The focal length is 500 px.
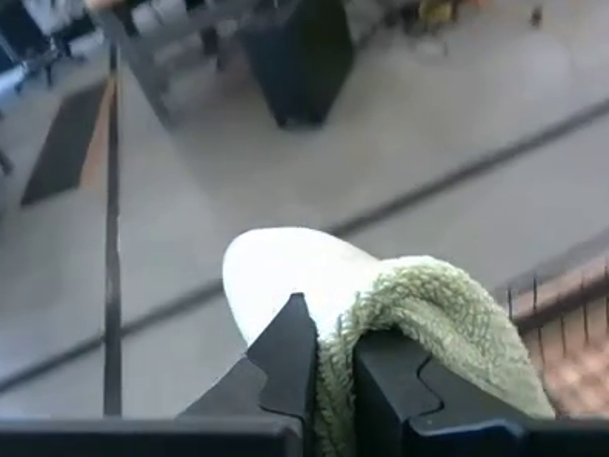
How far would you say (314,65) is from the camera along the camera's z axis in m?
2.38

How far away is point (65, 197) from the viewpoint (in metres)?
2.85

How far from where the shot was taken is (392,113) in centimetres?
243.8

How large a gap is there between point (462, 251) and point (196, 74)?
242.2cm

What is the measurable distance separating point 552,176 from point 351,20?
178.9 cm

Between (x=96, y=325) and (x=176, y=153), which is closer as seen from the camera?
(x=96, y=325)

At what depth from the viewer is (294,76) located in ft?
7.54

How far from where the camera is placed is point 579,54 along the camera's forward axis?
2340 millimetres

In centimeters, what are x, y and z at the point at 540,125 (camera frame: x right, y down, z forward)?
(95.7, -42.0, 207.6)

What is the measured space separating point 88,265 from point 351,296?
2.49 metres

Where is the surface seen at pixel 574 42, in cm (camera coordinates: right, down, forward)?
(127.2, -88.1, 241.3)

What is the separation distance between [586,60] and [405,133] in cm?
86.2

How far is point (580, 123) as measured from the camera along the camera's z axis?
6.613 feet

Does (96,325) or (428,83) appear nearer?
(96,325)

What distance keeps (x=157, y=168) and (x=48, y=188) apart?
2.629ft

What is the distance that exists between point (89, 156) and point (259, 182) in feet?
4.57

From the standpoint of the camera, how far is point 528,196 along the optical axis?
1.84 meters

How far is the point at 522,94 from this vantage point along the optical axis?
7.390ft

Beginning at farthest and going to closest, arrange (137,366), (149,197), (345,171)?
(149,197), (345,171), (137,366)

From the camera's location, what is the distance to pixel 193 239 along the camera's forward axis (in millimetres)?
2229

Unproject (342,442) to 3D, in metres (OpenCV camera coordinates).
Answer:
(0.006, 0.034, 0.080)

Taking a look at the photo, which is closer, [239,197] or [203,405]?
[203,405]

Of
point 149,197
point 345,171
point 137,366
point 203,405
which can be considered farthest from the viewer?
point 149,197
